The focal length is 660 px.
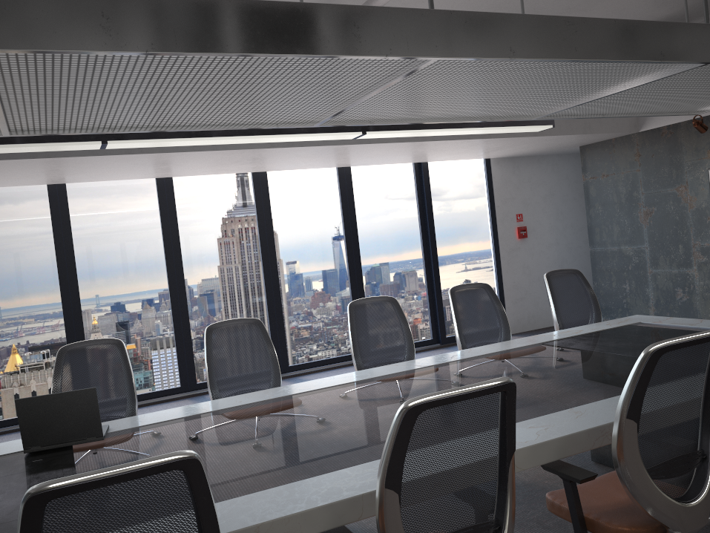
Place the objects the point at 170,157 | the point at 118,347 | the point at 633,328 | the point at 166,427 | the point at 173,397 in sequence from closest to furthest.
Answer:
the point at 166,427 → the point at 118,347 → the point at 633,328 → the point at 170,157 → the point at 173,397

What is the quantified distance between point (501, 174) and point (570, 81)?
6127 mm

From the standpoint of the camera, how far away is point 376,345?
188 inches

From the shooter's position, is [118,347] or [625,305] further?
[625,305]

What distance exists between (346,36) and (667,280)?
268 inches

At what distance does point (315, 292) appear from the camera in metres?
8.39

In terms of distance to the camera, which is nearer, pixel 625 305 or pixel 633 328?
pixel 633 328

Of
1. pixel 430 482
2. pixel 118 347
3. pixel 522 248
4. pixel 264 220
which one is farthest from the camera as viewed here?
pixel 522 248

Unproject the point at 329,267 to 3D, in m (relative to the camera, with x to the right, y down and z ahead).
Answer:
(-0.34, 0.01, 8.48)

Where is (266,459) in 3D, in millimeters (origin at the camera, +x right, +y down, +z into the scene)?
(-364, 794, 2715)

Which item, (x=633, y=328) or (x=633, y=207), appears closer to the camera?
(x=633, y=328)

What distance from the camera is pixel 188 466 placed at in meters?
1.55

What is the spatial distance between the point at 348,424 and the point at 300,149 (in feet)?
12.6

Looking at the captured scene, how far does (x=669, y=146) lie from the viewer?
25.4 ft

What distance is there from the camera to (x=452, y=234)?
9.21 meters

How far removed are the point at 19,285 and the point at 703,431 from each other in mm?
6639

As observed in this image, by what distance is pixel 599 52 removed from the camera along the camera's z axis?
9.85ft

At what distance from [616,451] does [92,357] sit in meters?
3.05

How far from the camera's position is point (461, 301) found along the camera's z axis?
507 centimetres

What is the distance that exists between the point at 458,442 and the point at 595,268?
7620 mm

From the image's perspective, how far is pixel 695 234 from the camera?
24.9 ft

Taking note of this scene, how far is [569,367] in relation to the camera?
12.4 feet

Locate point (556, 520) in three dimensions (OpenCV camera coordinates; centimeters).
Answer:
(107, 136, 353)
